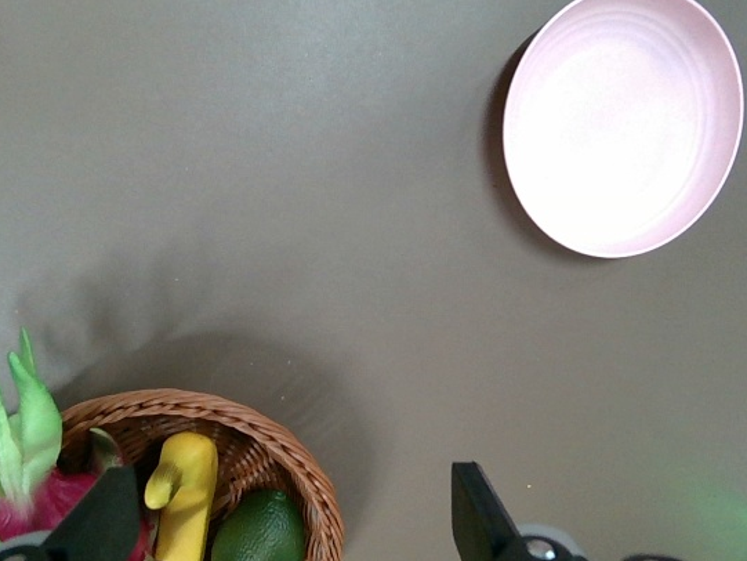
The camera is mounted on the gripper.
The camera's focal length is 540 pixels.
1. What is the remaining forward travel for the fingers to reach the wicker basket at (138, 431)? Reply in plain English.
22.3 centimetres in the pointing direction.
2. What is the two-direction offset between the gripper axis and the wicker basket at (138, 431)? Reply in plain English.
To line the gripper up with the wicker basket at (138, 431) in its own frame, it should move 12.9 centimetres to the left and 7.9 centimetres down.
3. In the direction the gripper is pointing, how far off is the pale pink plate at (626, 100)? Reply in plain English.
I'd say 26.7 centimetres.
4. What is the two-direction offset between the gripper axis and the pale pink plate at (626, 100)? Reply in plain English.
The gripper should go 24.3 centimetres to the right and 16.9 centimetres up.
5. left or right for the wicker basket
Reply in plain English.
It's left for the wicker basket.
